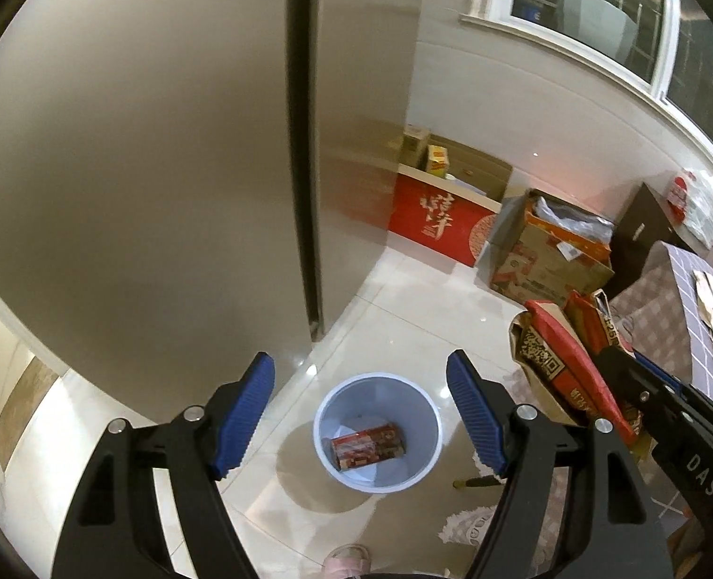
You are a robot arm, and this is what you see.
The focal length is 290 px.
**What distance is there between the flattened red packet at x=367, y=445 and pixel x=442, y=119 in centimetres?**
116.3cm

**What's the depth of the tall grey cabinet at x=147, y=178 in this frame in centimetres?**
Looks like 21.0cm.

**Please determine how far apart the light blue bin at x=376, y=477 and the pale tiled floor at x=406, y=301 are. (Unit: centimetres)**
60.1cm or so.

